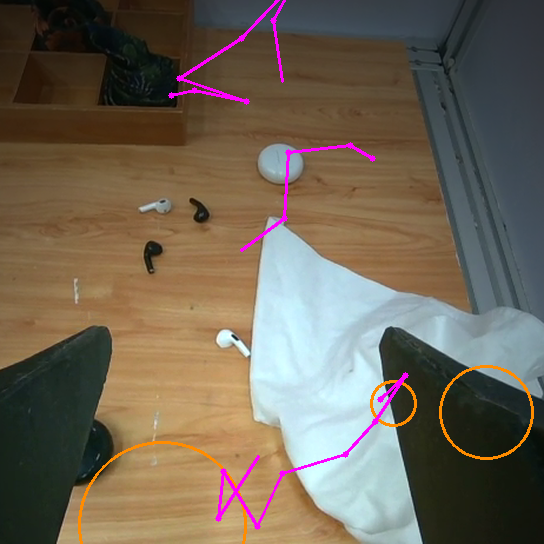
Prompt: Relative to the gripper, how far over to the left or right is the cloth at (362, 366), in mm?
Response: That's 83 mm right.

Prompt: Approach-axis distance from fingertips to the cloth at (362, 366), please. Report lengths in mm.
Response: Around 99 mm forward.

